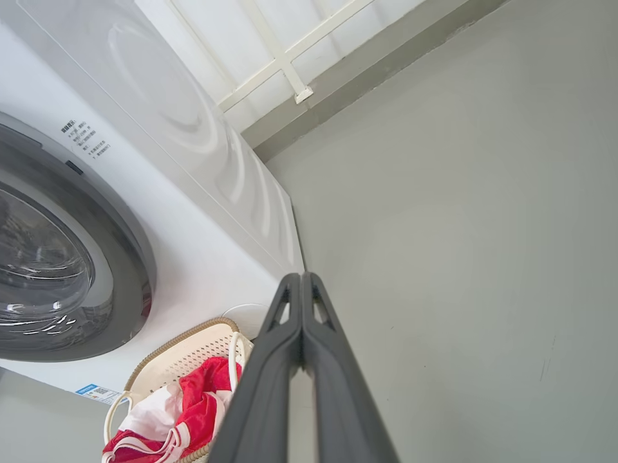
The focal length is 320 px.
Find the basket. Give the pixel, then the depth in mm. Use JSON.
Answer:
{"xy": [182, 353], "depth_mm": 646}

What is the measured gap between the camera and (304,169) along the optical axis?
3.467 feet

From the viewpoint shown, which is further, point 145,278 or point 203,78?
point 203,78

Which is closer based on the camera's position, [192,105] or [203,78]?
[192,105]

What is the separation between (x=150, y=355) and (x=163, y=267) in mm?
252

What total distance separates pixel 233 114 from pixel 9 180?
1.061 metres

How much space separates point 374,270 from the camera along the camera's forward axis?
2.086 ft

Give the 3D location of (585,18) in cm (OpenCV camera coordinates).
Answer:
(65.5, -50.6, 74.2)

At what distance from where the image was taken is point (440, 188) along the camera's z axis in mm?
675

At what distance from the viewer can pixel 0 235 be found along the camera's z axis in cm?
45.9

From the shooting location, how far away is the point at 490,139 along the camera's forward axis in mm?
681

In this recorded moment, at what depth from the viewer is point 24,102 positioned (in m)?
0.327

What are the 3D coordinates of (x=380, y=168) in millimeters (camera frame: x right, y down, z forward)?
(186, -166, 835)

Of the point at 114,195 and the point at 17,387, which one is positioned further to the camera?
the point at 17,387

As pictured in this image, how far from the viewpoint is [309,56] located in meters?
1.296

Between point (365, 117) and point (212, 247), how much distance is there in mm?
757

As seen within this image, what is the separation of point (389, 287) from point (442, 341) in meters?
0.137

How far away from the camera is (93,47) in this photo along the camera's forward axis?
0.406 m
